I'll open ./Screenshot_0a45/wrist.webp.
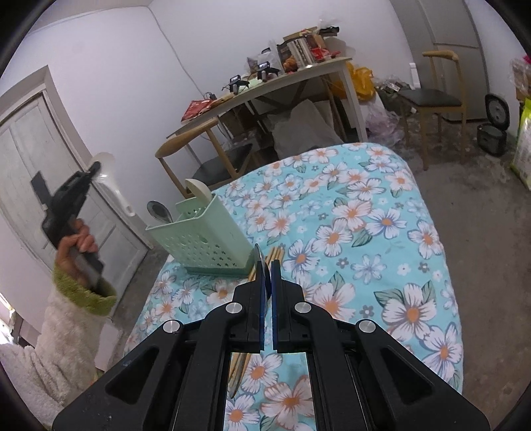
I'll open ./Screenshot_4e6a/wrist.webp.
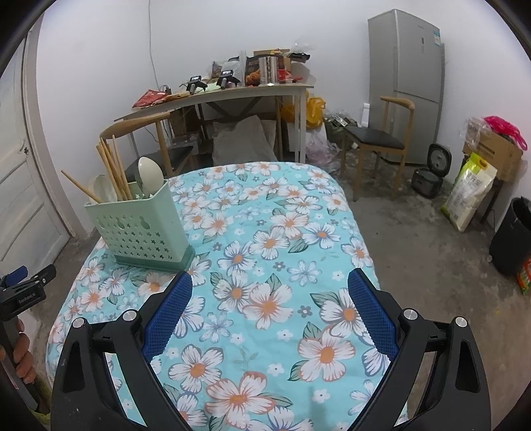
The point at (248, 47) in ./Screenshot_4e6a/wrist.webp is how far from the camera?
160.2 centimetres
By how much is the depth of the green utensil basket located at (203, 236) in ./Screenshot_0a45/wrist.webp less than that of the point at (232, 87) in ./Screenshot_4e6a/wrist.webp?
97.4 centimetres
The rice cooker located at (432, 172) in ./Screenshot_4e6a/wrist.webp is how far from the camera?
130.9 centimetres
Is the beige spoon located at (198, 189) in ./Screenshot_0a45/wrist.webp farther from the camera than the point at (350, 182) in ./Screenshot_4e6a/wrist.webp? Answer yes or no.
No
